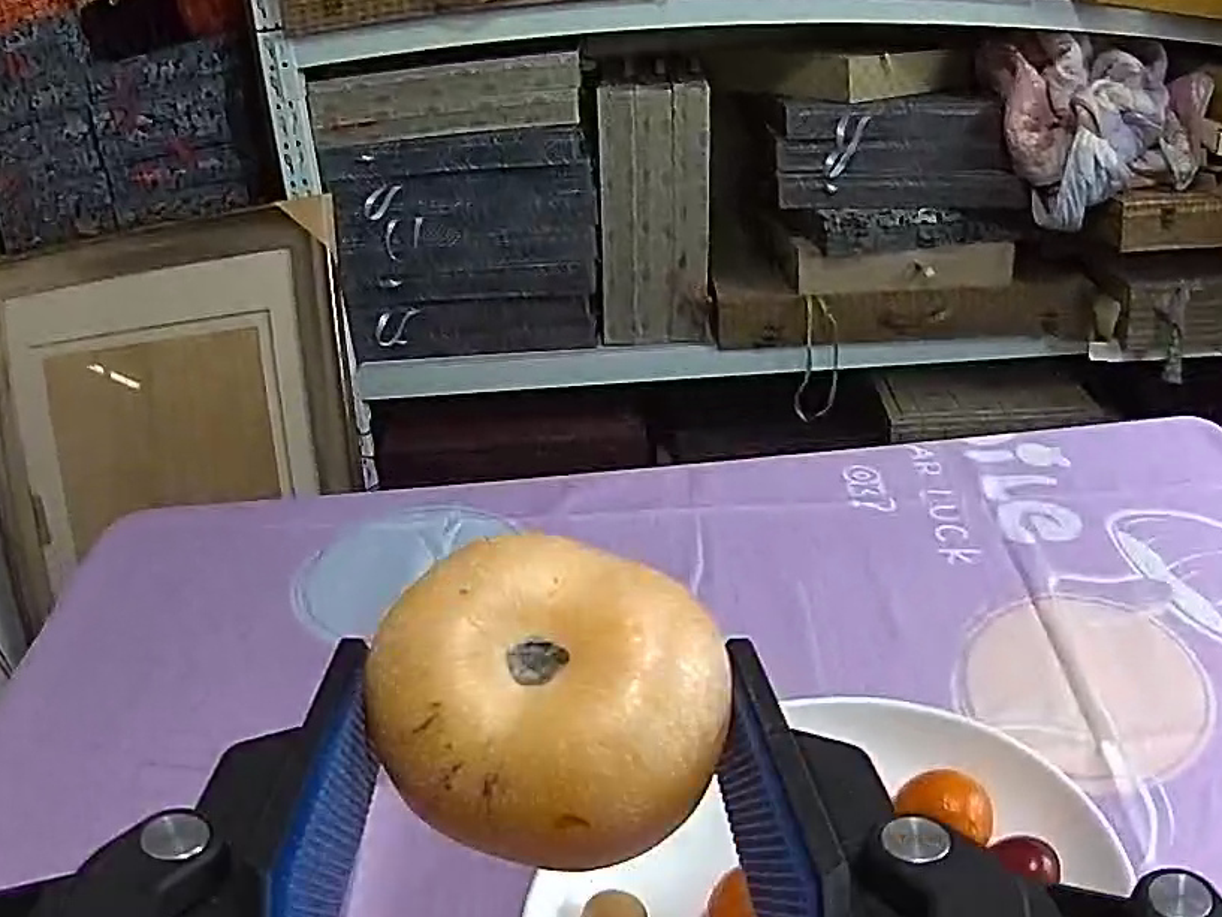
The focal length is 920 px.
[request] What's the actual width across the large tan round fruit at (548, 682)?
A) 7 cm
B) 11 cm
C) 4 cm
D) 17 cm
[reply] C) 4 cm
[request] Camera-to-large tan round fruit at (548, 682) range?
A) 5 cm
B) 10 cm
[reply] B) 10 cm
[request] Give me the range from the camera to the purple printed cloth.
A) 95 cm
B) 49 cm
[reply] B) 49 cm
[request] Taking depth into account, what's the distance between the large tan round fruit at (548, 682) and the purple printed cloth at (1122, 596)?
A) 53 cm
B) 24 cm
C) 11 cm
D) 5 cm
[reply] A) 53 cm
